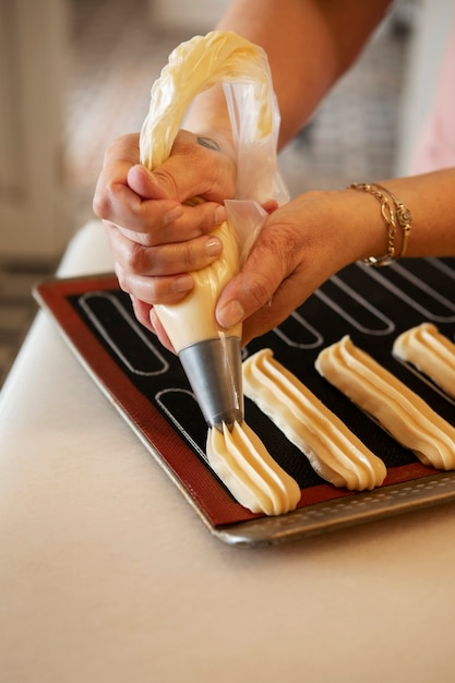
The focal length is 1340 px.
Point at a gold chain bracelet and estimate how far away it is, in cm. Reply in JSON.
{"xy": [387, 222], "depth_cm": 80.5}
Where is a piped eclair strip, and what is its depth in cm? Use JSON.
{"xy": [311, 424], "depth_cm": 74.9}
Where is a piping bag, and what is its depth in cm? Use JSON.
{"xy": [241, 211], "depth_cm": 76.1}
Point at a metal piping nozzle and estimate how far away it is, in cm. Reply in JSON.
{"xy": [216, 379], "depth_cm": 73.4}
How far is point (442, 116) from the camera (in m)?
1.010
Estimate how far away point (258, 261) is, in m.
0.735
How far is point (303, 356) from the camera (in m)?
0.842
